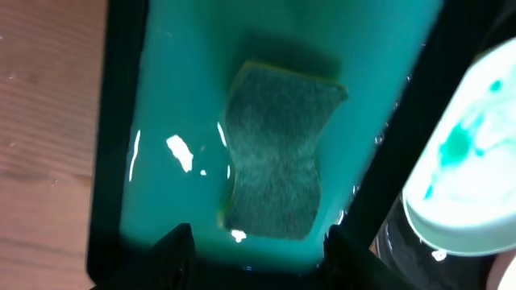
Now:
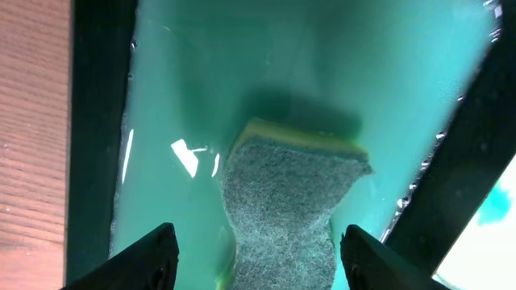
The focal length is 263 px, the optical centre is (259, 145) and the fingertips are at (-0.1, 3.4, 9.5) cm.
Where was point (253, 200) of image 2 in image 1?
[250, 123]
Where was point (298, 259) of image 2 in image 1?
[288, 181]
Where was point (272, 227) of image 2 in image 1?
[265, 147]
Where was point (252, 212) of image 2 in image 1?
[249, 135]
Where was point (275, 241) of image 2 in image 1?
[268, 162]
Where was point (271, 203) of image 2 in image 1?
[265, 125]
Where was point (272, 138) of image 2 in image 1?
[265, 68]
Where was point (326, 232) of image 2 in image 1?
[312, 160]
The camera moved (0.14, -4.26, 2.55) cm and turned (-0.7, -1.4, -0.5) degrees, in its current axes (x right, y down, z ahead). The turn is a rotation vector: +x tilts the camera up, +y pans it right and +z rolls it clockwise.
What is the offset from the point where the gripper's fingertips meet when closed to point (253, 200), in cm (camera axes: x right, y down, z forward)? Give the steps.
Match in image 1: (250, 123)
Lens distortion: small
Corrected for the turn = (250, 123) rotated by (0.7, 1.4, 0.5) degrees = (257, 120)
Parallax in y = 120 - 200 = -80 px
Pixels from centre = 120 - 145 = -25 px
Depth = (focal length * move down - pixels from centre * move ahead) / parallax = (263 * (-4.26) - (-25) * 2.55) / (-80) = (-1120.38 - (-63.75)) / (-80) = -1056.63 / (-80) = 13.2 cm
Right of the camera = (x - centre x) * depth / focal length = (253 - 259) * 13.2 / 263 = -0.3 cm
Down from the camera = (y - centre y) * depth / focal length = (200 - 145) * 13.2 / 263 = 2.8 cm
From the fingertips = (right, down, depth) - fingertips = (-0.3, 2.8, 13.2) - (-0.1, 3.4, 9.5) = (-0.2, -0.6, 3.7) cm
Between the fingers? no
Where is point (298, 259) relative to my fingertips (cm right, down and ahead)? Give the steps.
Match in image 1: (288, 181)
Lens distortion: small
Corrected for the turn = (288, 181) rotated by (0.7, 1.4, 0.5) degrees = (294, 178)
Parallax in y = 178 - 259 = -81 px
Pixels from centre = 178 - 145 = 33 px
Depth = (focal length * move down - pixels from centre * move ahead) / parallax = (263 * (-4.26) - 33 * 2.55) / (-81) = (-1120.38 - 84.15) / (-81) = -1204.53 / (-81) = 14.9 cm
Right of the camera = (x - centre x) * depth / focal length = (298 - 259) * 14.9 / 263 = 2.2 cm
Down from the camera = (y - centre y) * depth / focal length = (259 - 145) * 14.9 / 263 = 6.5 cm
From the fingertips = (right, down, depth) - fingertips = (2.2, 6.5, 14.9) - (-0.1, 3.4, 9.5) = (2.3, 3.1, 5.4) cm
Between the fingers? no
